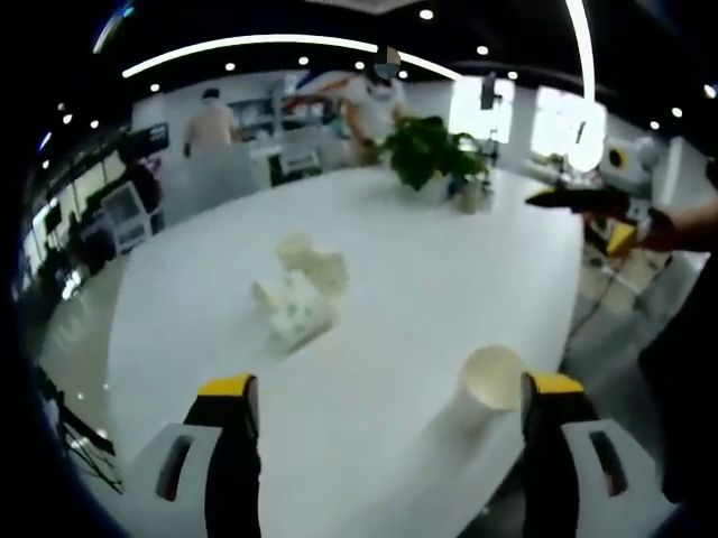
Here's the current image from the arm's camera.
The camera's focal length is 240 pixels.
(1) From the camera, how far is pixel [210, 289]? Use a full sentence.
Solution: In camera coordinates, pixel [210, 289] has a depth of 41.1 cm.
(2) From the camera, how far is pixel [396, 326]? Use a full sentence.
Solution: In camera coordinates, pixel [396, 326] has a depth of 36.5 cm.
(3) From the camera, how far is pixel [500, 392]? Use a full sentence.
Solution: In camera coordinates, pixel [500, 392] has a depth of 18.2 cm.
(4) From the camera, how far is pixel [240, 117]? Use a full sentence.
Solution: In camera coordinates, pixel [240, 117] has a depth of 323.5 cm.
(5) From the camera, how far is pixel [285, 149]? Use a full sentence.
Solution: In camera coordinates, pixel [285, 149] has a depth of 235.6 cm.
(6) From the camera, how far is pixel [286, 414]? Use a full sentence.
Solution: In camera coordinates, pixel [286, 414] has a depth of 24.0 cm.
